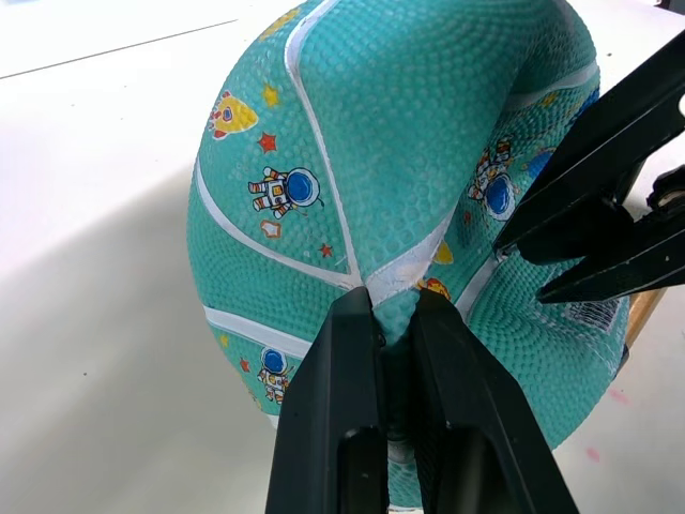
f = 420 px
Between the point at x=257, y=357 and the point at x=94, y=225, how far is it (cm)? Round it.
My estimate is 17 centimeters.

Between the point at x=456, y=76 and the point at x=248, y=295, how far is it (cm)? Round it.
My estimate is 8 centimeters.

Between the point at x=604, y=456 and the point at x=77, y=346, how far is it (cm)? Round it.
My estimate is 25 centimeters.

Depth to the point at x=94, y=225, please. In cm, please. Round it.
24 centimeters.

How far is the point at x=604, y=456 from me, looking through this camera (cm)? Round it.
19 centimeters from the camera.

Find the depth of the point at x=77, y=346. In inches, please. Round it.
It's roughly 8 inches from the lens.

